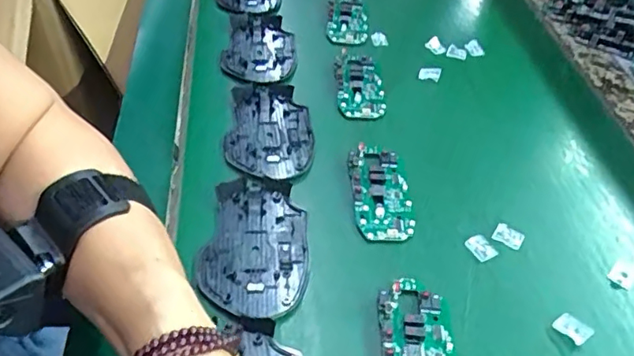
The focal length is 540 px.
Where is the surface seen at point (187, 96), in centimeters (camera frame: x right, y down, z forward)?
(-11.5, -7.3, 48.1)

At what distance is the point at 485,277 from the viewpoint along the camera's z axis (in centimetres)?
38.8

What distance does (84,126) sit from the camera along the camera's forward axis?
1.062ft

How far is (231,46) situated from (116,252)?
318 millimetres

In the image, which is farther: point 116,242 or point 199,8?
point 199,8

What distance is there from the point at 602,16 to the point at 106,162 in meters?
0.51

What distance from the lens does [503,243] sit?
405 mm

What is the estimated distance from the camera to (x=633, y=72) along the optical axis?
1.767 ft

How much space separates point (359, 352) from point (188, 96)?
27.1 cm

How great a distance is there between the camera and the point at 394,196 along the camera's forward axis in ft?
1.38

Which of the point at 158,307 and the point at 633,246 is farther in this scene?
the point at 633,246

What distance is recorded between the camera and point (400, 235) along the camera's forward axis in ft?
1.31

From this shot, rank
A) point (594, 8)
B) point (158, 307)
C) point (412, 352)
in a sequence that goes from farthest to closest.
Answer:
point (594, 8), point (412, 352), point (158, 307)

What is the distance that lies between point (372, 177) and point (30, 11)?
33.8cm

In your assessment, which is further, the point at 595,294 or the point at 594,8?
the point at 594,8

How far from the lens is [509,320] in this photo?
0.36 metres

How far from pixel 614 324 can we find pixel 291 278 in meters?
0.22

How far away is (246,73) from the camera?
506 millimetres

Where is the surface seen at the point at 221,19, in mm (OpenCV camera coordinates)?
(-97, -162, 552)

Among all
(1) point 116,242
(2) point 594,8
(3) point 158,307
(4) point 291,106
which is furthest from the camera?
(2) point 594,8

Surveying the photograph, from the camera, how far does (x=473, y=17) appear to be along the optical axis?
0.78 metres

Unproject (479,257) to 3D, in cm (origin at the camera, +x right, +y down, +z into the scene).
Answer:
(11.8, 5.8, 39.5)

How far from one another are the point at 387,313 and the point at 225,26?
0.34 metres
